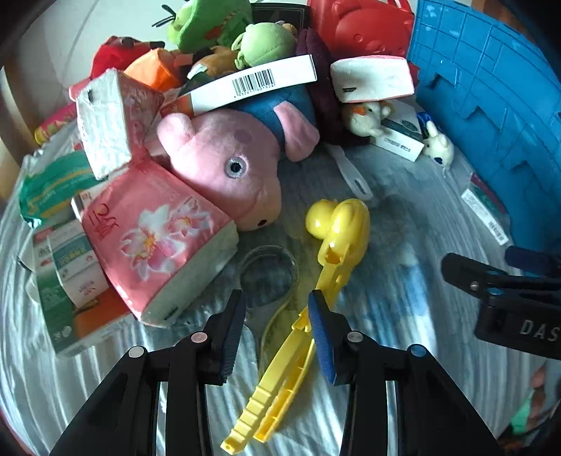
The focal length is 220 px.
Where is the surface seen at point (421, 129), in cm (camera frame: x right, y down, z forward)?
(22.7, -17.0, 24.9)

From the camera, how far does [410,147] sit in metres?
0.230

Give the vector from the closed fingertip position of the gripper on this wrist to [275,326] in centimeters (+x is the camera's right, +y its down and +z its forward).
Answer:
(0.0, 2.9, 1.9)

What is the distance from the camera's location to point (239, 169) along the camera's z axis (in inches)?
5.87

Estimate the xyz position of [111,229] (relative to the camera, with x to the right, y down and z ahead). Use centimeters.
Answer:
(-12.0, -0.7, 12.5)

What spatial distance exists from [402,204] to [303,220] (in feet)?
0.386

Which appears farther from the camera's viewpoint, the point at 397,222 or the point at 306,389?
the point at 397,222

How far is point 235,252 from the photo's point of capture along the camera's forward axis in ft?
0.550

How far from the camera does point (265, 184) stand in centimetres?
15.8

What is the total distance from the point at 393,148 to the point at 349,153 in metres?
0.072

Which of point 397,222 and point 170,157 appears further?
point 397,222

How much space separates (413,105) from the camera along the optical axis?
13.67 inches

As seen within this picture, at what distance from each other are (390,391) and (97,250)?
0.249 metres

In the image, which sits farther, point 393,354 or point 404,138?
point 404,138

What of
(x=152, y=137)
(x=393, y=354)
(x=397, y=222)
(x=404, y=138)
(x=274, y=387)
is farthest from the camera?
(x=404, y=138)

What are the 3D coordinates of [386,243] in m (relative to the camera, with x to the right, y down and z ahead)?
(0.103, 0.004, 0.184)

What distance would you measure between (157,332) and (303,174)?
20.3 centimetres

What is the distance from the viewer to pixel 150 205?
0.133 m

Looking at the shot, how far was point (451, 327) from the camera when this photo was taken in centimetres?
14.4

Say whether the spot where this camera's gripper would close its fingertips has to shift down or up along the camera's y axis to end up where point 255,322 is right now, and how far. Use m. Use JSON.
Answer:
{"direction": "down", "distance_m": 0.027}

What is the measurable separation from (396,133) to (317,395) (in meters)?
0.297

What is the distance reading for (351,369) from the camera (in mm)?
62

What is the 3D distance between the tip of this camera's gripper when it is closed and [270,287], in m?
0.034

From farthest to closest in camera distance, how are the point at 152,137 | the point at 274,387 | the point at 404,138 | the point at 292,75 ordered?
the point at 404,138 > the point at 152,137 > the point at 292,75 > the point at 274,387

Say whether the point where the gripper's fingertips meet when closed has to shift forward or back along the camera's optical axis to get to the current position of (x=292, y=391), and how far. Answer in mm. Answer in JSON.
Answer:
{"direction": "back", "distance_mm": 19}

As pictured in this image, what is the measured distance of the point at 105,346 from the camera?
12.8 cm

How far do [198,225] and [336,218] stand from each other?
87 millimetres
